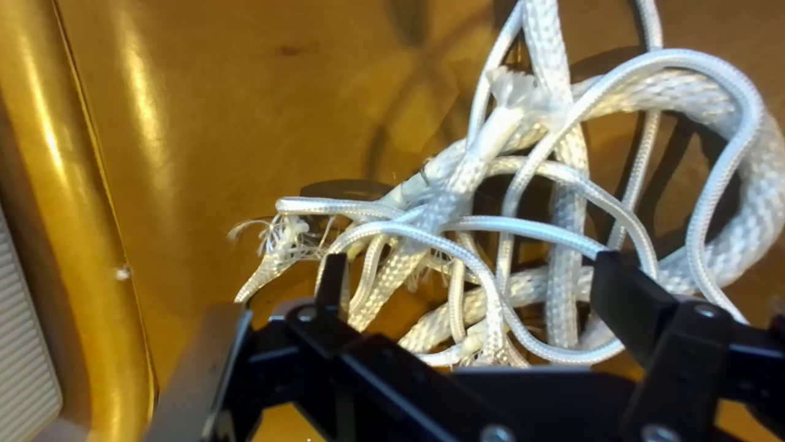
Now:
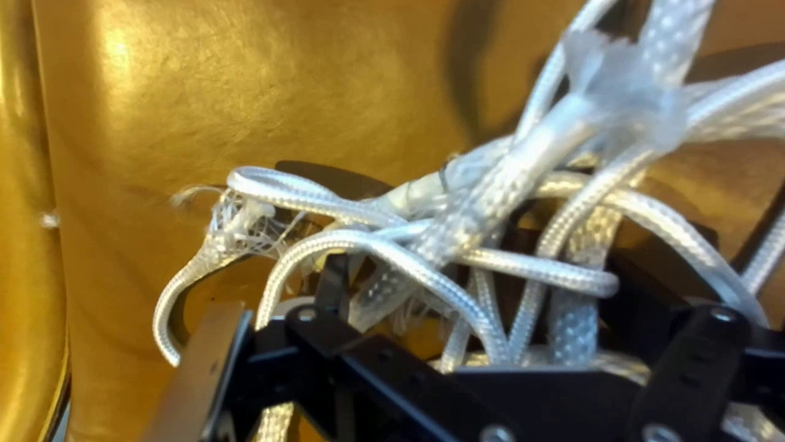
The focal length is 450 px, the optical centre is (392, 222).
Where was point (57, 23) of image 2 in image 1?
[107, 121]
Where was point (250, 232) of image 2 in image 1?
[294, 245]
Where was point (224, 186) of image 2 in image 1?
[270, 215]
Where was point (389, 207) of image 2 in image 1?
[392, 203]
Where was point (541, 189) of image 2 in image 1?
[494, 169]
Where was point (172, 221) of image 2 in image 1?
[226, 251]
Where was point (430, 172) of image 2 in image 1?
[414, 174]
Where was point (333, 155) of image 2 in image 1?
[342, 175]
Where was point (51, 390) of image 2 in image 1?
[144, 410]
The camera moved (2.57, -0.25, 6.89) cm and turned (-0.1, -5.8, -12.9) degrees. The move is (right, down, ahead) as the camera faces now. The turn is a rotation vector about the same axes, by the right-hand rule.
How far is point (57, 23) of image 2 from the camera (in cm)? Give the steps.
Same point in image 1: (107, 121)
Lens distortion: small
Without the rotation = (107, 121) rotated by (0.1, 5.8, 12.9) degrees = (194, 73)
Shift in x = 194 - 57 = 137 px
Pixels from centre = 194 - 392 = -198 px
Depth = (focal length · move right - pixels from centre · move ahead) / shift = (450 · 2.57 - (-198) · 6.89) / 137 = (1156.5 - (-1364.22)) / 137 = 2520.72 / 137 = 18.4 cm
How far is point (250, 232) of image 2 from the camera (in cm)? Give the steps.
Same point in image 1: (294, 245)
Lens distortion: small
Without the rotation = (294, 245) rotated by (0.1, 5.8, 12.9) degrees = (338, 227)
Shift in x = 338 - 250 = 88 px
Pixels from centre = 338 - 392 = -54 px
Depth = (focal length · move right - pixels from centre · move ahead) / shift = (450 · 2.57 - (-54) · 6.89) / 88 = (1156.5 - (-372.06)) / 88 = 1528.56 / 88 = 17.4 cm
